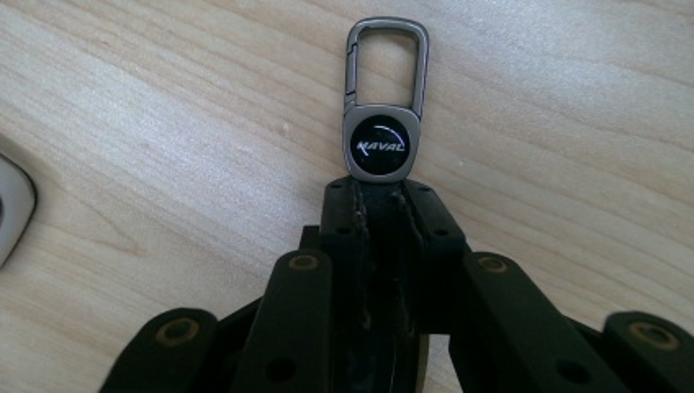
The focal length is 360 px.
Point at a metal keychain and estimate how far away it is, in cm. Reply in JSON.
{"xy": [378, 126], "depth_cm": 8.2}
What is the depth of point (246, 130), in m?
0.103
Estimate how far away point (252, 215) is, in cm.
10.9
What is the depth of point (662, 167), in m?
0.103
